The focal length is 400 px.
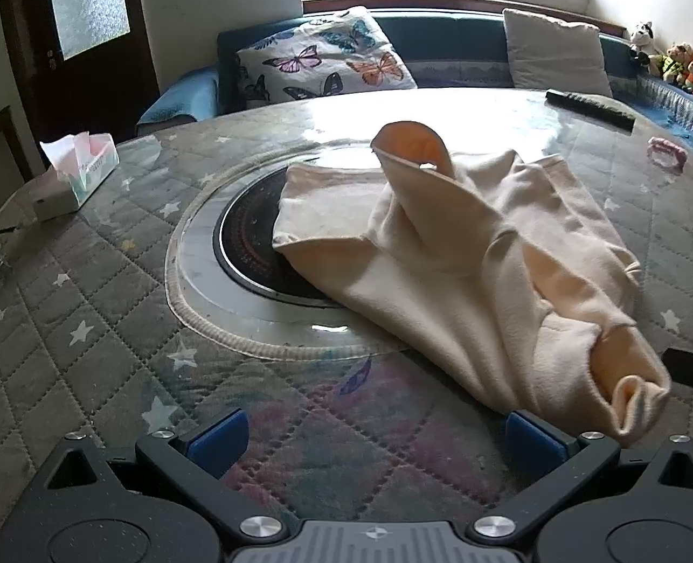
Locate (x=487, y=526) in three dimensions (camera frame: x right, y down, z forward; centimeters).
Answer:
(2.4, 4.2, 5.6)

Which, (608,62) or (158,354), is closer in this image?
(158,354)

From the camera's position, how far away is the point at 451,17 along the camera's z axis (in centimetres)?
158.4

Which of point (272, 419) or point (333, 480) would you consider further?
point (272, 419)

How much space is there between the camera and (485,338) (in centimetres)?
20.5

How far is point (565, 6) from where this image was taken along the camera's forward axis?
6.867 feet

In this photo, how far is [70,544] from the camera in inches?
1.72

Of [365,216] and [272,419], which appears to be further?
[365,216]

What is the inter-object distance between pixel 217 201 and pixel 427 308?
0.254 m

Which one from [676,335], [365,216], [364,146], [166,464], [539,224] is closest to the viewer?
[166,464]

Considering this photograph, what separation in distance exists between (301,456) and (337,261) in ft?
0.437

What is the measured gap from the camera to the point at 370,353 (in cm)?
22.9

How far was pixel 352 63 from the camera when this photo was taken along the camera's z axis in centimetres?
143.9

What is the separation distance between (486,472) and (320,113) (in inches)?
20.14

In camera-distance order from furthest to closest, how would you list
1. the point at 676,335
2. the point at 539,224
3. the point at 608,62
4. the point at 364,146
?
the point at 608,62 > the point at 364,146 > the point at 539,224 > the point at 676,335

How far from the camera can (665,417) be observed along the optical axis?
0.171m

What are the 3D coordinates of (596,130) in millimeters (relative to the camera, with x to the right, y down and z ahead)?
(368, -237, 488)

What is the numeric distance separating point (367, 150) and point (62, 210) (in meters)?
0.390

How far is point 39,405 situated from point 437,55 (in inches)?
78.65

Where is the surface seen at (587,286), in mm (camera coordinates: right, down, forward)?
(135, 1, 198)

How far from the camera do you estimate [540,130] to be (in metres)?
0.474

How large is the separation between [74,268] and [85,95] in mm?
2195

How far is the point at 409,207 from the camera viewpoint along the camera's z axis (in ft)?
0.975
